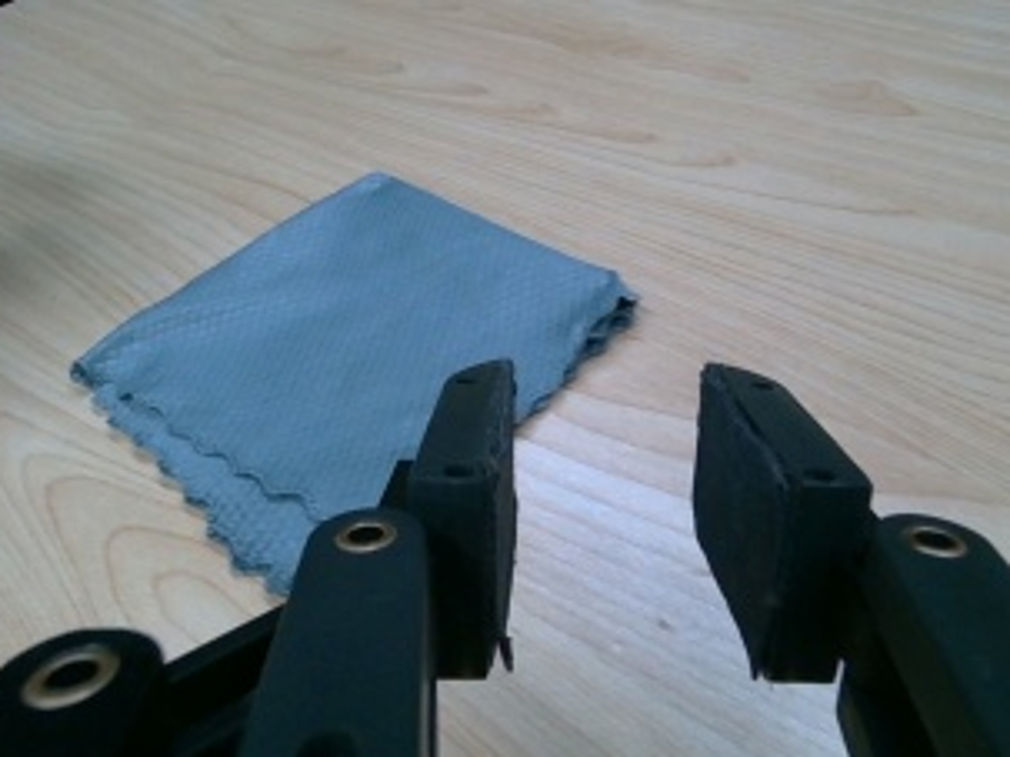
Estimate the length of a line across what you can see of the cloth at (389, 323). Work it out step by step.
Real size: about 12.4 cm
Edge pixels: (176, 478), (513, 234)
Size in the image = sqrt((513 - 176)^2 + (478 - 234)^2) = 416 px
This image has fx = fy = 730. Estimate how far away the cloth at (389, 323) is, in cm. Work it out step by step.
Depth = focal length * real size / size in the image = 730 * 12.4 / 416 = 21.8 cm
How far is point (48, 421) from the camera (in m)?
0.215
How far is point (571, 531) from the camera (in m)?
0.175
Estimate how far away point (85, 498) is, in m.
0.195
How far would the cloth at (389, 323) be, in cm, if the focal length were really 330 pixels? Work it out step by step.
Depth = focal length * real size / size in the image = 330 * 12.4 / 416 = 9.8 cm
